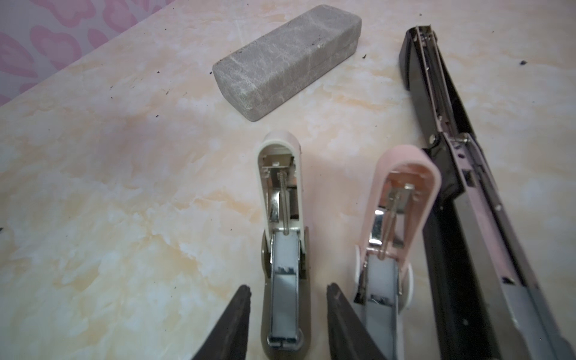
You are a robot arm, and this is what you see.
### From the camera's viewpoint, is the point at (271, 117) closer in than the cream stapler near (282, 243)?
no

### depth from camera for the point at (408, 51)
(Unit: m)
0.200 m

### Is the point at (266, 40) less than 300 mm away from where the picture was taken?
yes

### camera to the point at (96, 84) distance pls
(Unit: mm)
283 mm

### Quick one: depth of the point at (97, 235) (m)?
0.161 m

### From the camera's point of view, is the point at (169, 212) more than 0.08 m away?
yes

